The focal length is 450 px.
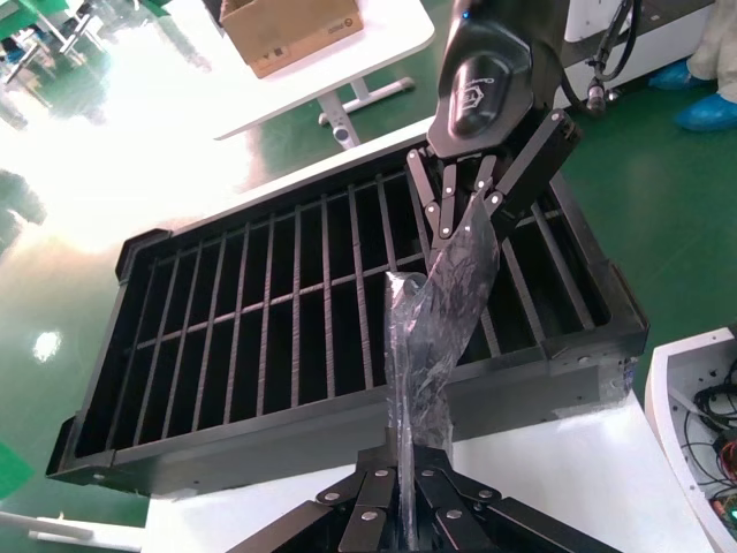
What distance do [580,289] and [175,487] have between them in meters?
0.49

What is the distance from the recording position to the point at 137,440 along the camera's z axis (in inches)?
19.11

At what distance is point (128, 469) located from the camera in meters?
0.46

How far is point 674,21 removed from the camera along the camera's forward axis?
1419 millimetres

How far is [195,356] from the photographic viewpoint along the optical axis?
0.55 m

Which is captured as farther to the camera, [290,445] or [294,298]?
[294,298]

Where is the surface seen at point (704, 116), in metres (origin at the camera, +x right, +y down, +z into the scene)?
(1.094, -0.509, 1.445)

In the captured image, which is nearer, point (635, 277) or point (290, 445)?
point (290, 445)

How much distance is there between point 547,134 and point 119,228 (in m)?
2.81

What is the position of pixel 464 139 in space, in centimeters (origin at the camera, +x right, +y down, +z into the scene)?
(6.4, -8.7, 29.3)

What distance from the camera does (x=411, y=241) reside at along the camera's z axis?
0.53 meters

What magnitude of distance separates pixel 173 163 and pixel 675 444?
2873 mm

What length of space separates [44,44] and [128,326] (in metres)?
6.75

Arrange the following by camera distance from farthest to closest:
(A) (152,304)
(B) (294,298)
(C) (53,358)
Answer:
(C) (53,358) > (A) (152,304) > (B) (294,298)

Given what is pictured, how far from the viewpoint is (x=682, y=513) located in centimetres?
38.4

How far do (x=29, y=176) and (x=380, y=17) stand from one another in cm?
362.2

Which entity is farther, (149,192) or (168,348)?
(149,192)

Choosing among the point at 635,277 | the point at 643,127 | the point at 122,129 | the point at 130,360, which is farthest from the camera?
the point at 122,129

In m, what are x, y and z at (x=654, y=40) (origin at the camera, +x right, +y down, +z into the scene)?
(0.939, -0.760, 1.454)

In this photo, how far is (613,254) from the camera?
1341 mm

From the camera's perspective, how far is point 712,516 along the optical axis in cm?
71.9

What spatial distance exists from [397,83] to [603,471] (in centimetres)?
210.6

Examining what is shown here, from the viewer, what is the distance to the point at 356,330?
1.631 ft
